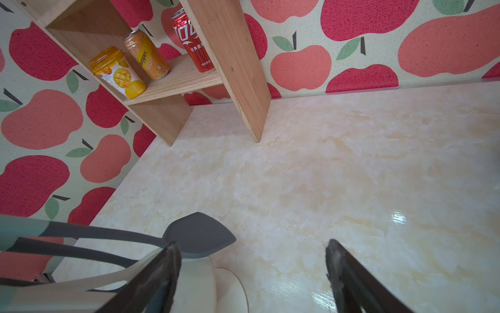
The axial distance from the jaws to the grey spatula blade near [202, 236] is 11.5 centimeters.
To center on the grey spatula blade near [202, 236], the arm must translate left.
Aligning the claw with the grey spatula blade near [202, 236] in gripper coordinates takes 7.4 centimeters left and 13.3 centimeters down.
